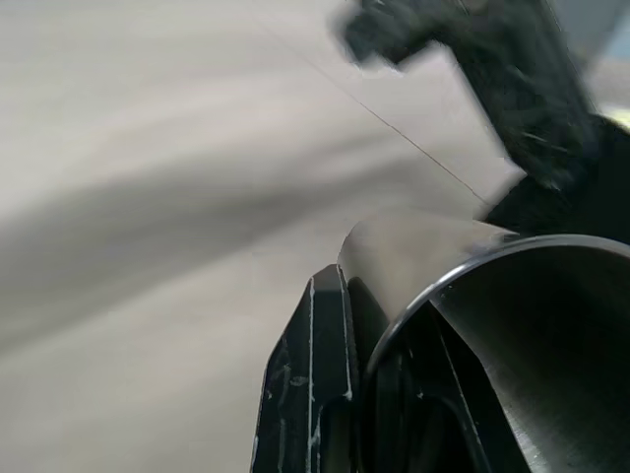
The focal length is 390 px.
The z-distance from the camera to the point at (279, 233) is 23 cm.
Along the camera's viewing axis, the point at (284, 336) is 7 cm out.
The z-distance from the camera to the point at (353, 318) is 7 cm.
